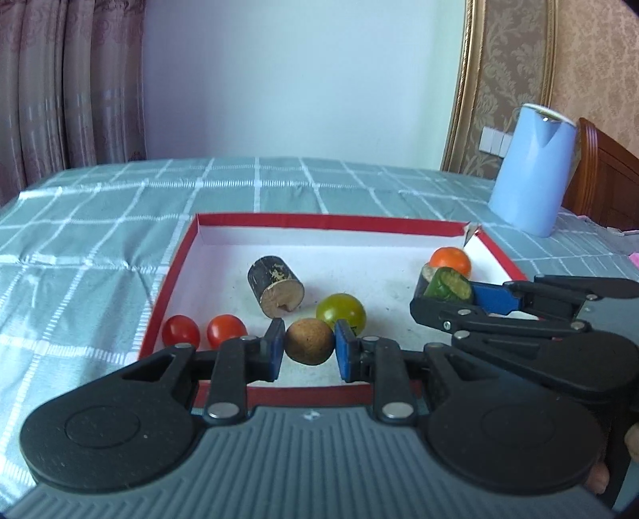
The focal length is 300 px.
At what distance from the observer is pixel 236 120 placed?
3.397 feet

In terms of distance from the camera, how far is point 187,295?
22.1 cm

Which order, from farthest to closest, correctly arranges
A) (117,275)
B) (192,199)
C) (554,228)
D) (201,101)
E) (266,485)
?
(201,101) > (554,228) > (192,199) > (117,275) > (266,485)

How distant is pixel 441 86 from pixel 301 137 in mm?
565

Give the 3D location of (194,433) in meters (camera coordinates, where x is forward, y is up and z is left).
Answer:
(0.050, -0.038, 0.024)

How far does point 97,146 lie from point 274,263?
1.082m

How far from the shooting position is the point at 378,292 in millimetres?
256

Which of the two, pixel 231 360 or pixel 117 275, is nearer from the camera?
pixel 231 360

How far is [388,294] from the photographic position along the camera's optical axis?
0.830 ft

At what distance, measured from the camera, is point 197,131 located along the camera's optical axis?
1.064 m

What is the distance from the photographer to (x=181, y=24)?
0.815 m

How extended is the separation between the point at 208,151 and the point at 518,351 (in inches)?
47.74

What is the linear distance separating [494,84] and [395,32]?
1.279 feet

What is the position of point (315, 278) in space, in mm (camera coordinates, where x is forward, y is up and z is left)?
(261, -23, -4)

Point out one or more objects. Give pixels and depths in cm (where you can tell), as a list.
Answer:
- red tray (176, 276): 21.1 cm
- small round brown fruit (310, 341): 13.2 cm
- green tomato (342, 311)

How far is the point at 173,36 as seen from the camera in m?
0.842

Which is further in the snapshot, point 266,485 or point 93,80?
point 93,80

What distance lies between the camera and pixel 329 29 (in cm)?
83.0
